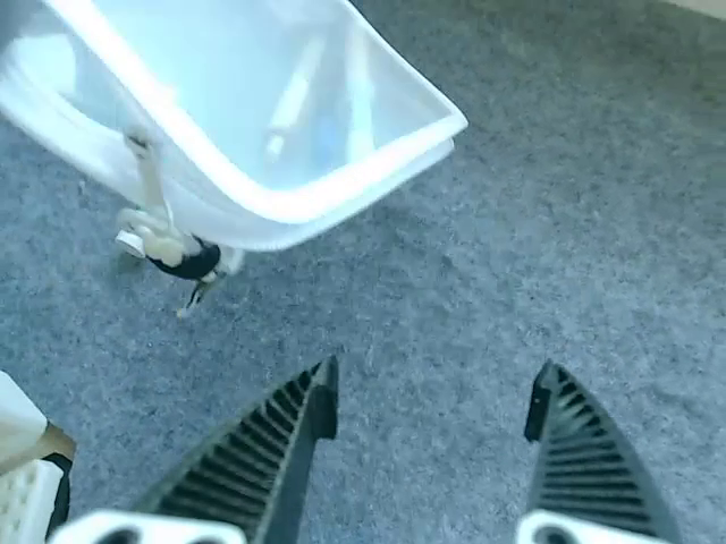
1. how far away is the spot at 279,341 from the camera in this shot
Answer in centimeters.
29.3 cm
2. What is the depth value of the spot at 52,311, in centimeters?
30.3 cm
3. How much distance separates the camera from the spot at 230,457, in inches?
3.6 in
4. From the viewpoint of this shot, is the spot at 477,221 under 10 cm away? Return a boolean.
false
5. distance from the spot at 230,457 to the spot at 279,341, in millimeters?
203 mm
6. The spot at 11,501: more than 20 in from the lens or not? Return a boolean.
false
